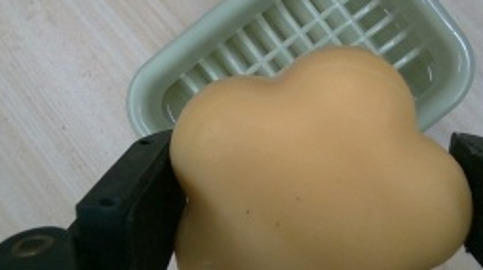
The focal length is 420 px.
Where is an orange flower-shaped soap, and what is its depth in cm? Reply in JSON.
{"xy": [328, 212], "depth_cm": 7.5}
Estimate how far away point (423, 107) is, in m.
0.158
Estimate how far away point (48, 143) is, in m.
0.195
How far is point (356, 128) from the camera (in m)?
0.077
